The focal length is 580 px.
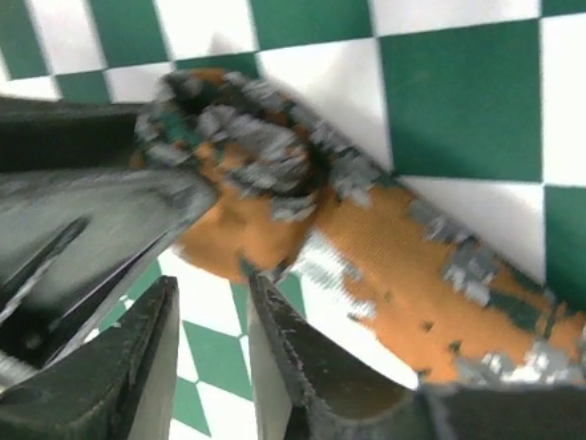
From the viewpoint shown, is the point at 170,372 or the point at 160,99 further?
the point at 160,99

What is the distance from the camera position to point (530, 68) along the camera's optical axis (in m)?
0.13

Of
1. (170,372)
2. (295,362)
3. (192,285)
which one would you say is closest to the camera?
(295,362)

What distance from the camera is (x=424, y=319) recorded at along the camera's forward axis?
160 mm

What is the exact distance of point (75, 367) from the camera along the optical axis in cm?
8.4

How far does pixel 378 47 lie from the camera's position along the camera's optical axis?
0.15 meters

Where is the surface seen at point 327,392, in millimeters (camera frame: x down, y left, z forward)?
(22, -4, 75)

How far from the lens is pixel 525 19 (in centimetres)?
12.7

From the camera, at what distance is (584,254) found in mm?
142

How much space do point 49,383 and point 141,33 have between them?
0.476ft

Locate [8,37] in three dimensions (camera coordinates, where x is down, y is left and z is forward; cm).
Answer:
(-8.0, 12.5, 23.7)

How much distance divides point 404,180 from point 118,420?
0.11 meters

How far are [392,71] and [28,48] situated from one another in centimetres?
16.5

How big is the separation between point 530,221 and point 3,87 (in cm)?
23.2

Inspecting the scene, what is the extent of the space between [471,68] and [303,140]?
0.05 metres

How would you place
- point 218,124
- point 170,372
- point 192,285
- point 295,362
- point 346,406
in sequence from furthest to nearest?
point 192,285 → point 218,124 → point 170,372 → point 295,362 → point 346,406

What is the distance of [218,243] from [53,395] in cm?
9.5

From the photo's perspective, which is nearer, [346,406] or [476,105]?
[346,406]

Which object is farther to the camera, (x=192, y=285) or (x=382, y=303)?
(x=192, y=285)

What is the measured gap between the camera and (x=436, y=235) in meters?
0.15

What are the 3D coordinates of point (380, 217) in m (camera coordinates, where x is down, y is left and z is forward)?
(-0.001, -0.022, 0.156)

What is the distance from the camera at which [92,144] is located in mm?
178

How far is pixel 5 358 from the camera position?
16.0 centimetres
